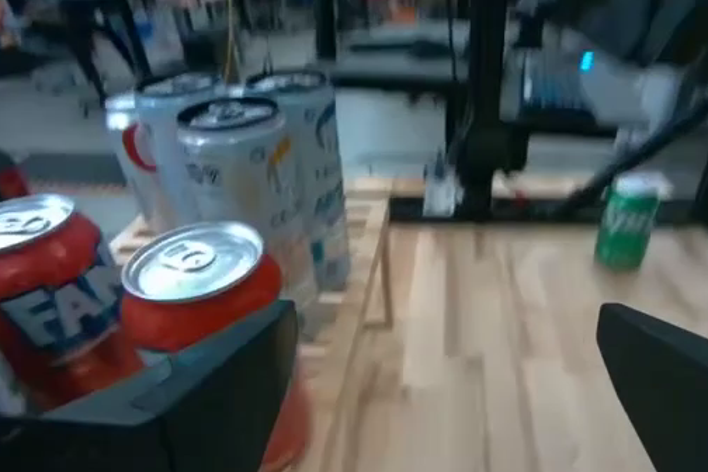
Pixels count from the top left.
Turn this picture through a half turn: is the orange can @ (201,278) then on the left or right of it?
right
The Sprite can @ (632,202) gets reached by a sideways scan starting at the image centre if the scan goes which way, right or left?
right
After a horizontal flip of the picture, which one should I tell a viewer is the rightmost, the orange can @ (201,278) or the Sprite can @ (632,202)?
the orange can
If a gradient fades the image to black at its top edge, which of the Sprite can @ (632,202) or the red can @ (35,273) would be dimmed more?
the Sprite can
